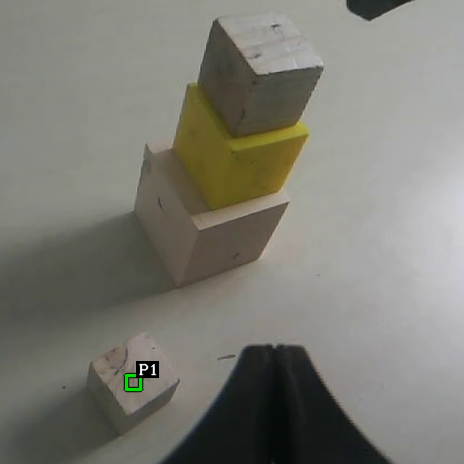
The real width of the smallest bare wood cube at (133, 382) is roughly 50 mm.
